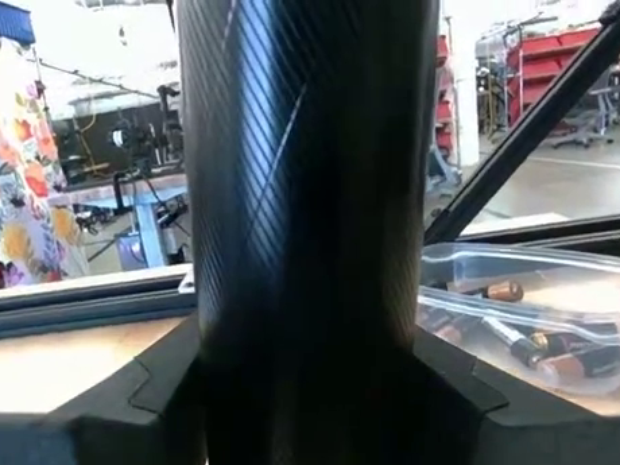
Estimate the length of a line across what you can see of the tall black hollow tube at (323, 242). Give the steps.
True size ≈ 3.5 cm
Endpoints: (194, 242), (421, 242)
Size in the image = 421 - 194 = 227 px
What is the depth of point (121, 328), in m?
0.409
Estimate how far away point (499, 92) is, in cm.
398.0
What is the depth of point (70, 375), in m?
0.335
